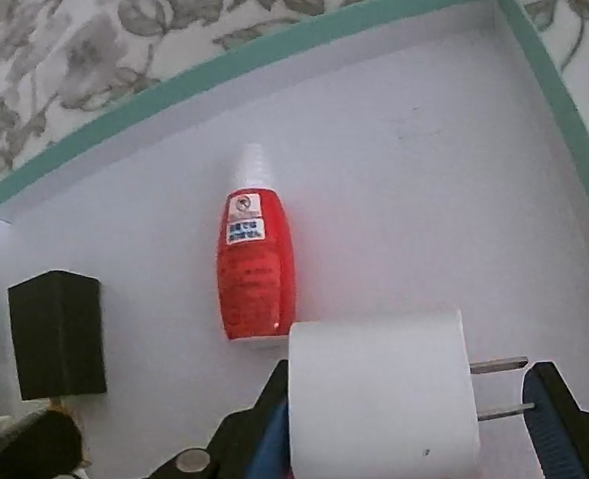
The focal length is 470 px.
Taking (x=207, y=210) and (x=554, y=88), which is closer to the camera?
(x=554, y=88)

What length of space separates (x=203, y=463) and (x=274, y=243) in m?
0.086

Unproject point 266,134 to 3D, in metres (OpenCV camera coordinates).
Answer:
(-0.012, -0.042, 0.190)

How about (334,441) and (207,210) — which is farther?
(207,210)

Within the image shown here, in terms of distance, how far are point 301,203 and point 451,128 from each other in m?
0.062

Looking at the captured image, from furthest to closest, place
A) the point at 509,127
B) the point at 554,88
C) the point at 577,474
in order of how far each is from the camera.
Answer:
the point at 509,127
the point at 554,88
the point at 577,474

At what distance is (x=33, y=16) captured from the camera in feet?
1.050

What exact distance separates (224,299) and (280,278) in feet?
0.070

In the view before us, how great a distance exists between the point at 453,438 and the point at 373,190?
3.86 inches

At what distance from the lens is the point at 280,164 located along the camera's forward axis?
183mm

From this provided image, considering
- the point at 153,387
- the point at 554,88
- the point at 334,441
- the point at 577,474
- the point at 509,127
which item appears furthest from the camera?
the point at 153,387

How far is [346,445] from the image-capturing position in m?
0.093

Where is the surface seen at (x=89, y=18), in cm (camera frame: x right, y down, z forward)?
(-14.9, -14.6, 27.7)

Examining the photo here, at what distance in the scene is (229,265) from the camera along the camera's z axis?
0.520ft

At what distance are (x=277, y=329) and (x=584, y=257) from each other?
103mm

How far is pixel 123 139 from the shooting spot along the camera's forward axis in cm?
20.6

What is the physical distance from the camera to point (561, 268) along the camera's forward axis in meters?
0.135

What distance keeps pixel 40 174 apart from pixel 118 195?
50 mm

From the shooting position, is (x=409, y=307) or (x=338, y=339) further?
(x=409, y=307)

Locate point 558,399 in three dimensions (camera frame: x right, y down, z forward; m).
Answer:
(0.055, 0.035, 0.085)

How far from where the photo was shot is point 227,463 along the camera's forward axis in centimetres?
8.1

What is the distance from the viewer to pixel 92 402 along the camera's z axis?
0.190 m

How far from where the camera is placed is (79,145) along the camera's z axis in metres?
0.205
